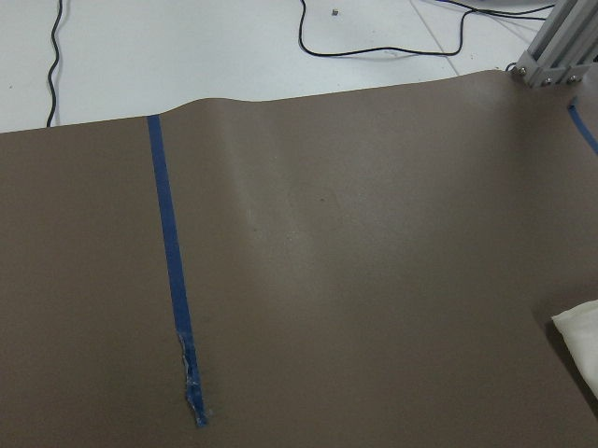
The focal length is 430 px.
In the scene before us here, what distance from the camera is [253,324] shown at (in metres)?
0.29

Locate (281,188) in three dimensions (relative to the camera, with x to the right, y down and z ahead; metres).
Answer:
(-0.015, -0.031, 0.354)

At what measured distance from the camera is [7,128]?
48.7 cm

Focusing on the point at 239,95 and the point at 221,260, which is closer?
the point at 221,260

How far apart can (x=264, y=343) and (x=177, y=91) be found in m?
0.38

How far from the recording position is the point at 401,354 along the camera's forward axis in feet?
0.96

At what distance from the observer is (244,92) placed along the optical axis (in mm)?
551

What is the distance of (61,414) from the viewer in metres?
0.26

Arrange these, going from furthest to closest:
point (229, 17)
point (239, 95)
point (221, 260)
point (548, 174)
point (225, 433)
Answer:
point (229, 17) → point (239, 95) → point (548, 174) → point (221, 260) → point (225, 433)

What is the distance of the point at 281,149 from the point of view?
37.5 centimetres

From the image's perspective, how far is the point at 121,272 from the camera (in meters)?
0.30

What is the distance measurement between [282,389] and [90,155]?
239mm

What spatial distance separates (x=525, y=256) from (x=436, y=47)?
0.41 m

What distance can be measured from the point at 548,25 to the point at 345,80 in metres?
0.25

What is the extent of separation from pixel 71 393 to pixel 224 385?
0.300 feet

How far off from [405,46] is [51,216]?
52.7cm

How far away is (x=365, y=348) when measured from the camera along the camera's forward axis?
0.29m

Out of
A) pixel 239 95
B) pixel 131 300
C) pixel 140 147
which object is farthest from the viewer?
pixel 239 95

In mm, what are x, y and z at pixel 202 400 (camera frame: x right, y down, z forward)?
(-60, 107, 267)

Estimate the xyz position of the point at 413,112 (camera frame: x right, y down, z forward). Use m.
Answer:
(0.108, -0.109, 0.414)

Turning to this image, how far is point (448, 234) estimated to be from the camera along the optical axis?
0.35 m

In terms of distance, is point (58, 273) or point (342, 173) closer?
point (58, 273)

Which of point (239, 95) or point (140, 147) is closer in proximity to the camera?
point (140, 147)
